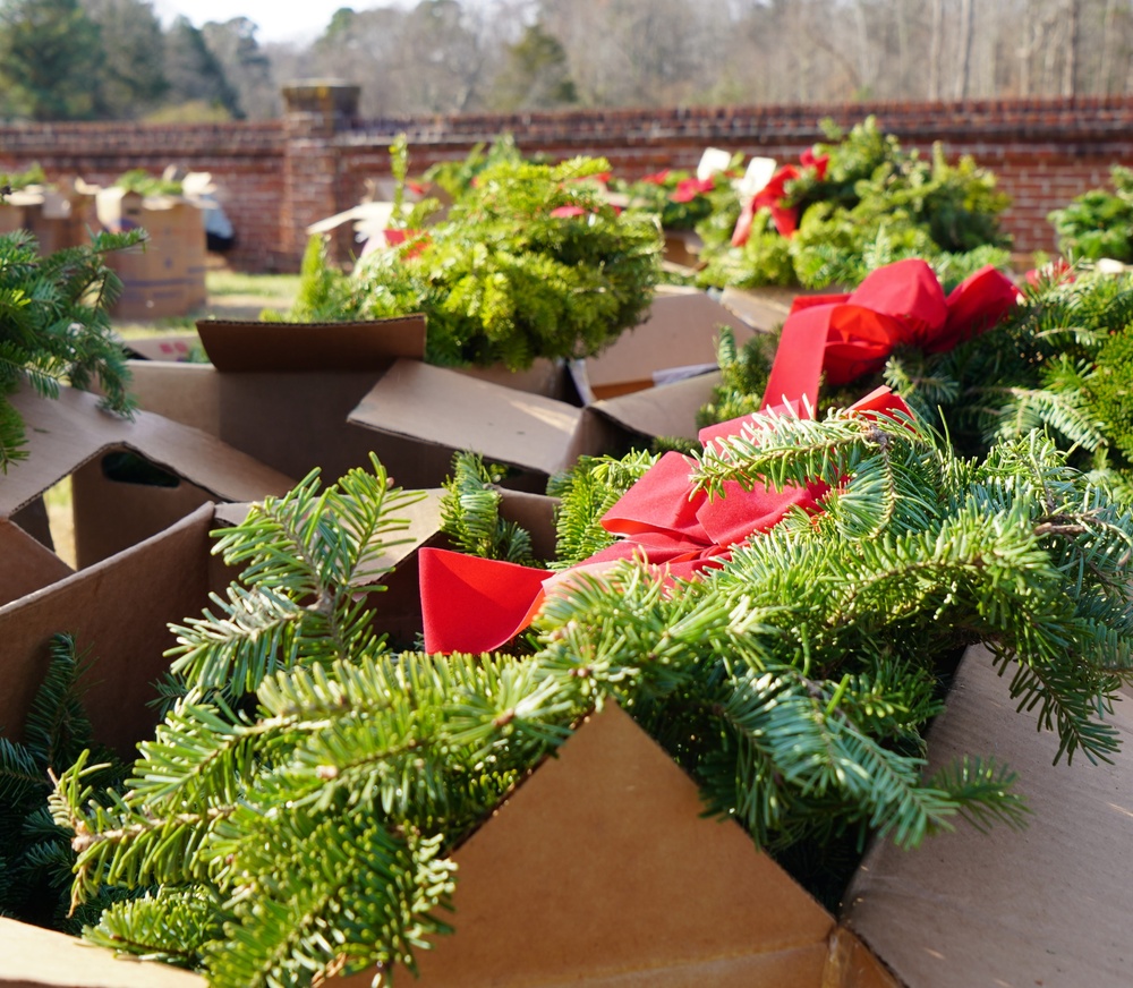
object length the red bow at pixel (647, 530) (centimeters):
27.0
